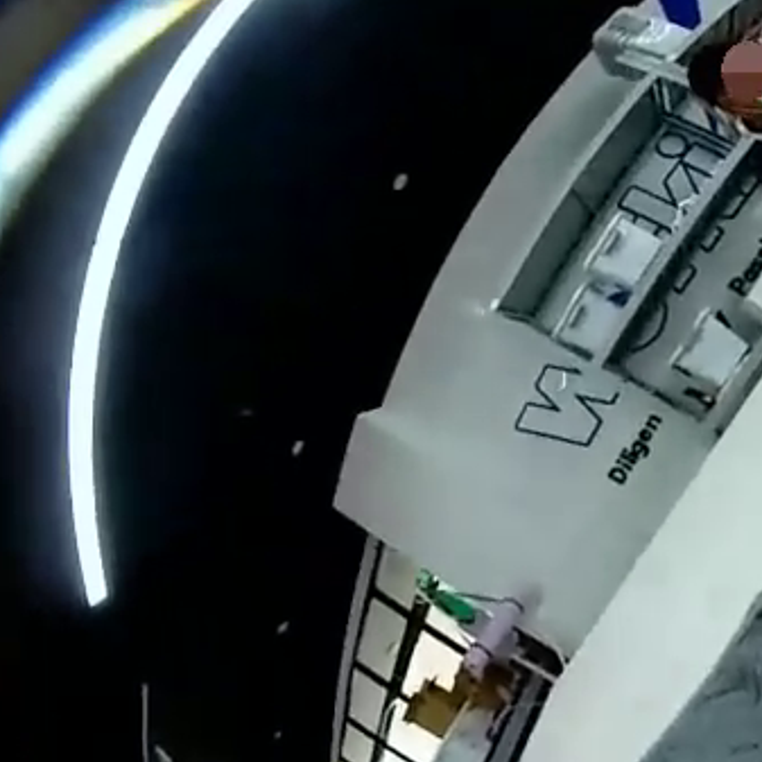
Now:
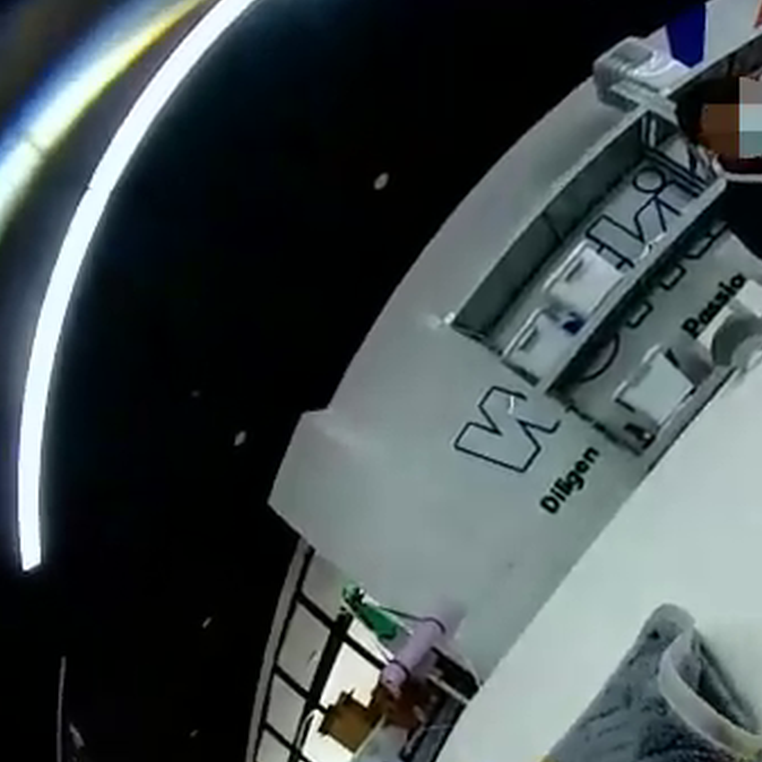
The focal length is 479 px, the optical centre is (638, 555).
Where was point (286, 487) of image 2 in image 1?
[349, 487]
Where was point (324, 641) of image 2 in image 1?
[402, 631]
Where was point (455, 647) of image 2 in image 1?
[535, 625]
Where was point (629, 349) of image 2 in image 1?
[679, 314]
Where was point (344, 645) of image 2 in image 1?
[423, 633]
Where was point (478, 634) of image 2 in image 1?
[558, 610]
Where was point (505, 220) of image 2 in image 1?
[533, 202]
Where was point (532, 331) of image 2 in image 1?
[579, 307]
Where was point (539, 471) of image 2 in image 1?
[603, 443]
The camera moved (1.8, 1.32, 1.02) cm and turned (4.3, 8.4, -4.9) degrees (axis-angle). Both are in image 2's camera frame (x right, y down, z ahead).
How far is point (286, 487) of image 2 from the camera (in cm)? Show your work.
In image 1: (349, 487)
Lens distortion: too large to triangulate
Depth ≈ 253.5 cm
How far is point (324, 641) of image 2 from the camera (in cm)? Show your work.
In image 1: (402, 631)
Lens distortion: too large to triangulate
Depth ≈ 365.9 cm
